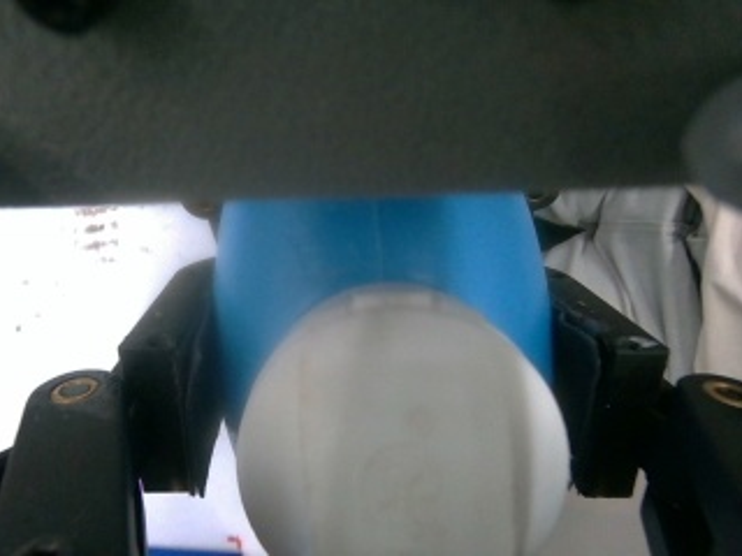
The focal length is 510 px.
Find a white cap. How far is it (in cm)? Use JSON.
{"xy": [404, 448], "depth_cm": 5.6}
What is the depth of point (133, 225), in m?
0.33
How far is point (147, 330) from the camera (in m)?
0.08
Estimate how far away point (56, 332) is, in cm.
33.8
